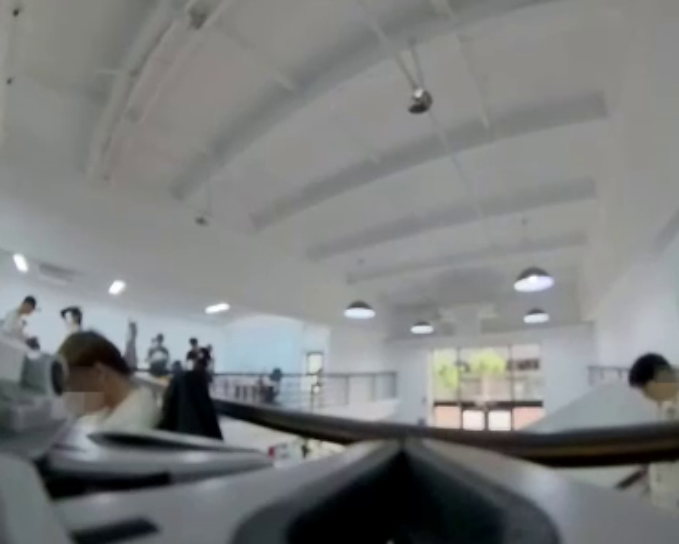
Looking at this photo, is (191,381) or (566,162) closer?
(191,381)

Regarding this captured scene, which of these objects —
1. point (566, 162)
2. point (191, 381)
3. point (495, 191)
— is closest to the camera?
point (191, 381)

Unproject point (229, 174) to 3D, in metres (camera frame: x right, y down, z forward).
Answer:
(-1.511, -1.324, 3.735)

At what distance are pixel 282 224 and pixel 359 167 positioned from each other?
6.082 ft

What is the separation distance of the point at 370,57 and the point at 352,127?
983 mm

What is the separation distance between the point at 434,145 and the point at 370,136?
0.764 m

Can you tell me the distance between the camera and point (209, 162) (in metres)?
3.456

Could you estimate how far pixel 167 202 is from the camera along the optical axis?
428.2cm

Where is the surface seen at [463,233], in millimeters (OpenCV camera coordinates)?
(2115, -711, 4438)

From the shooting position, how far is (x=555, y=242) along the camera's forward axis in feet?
12.960

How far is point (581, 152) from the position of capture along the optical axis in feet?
8.196

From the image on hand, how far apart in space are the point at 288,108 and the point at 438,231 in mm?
3030

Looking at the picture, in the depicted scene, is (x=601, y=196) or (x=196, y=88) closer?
(x=196, y=88)

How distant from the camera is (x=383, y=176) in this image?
3.459 metres

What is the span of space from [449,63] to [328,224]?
3.167 metres

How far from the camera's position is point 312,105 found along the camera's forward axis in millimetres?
2653

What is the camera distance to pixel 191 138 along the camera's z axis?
3.052 meters

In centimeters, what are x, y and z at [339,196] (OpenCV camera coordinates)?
(-1.6, -112.2, 414.8)

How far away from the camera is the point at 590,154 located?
2466 millimetres

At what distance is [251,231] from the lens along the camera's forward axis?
198.87 inches

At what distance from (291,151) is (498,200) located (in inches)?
119.09

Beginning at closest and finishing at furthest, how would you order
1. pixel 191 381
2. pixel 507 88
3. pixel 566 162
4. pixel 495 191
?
pixel 191 381
pixel 507 88
pixel 566 162
pixel 495 191
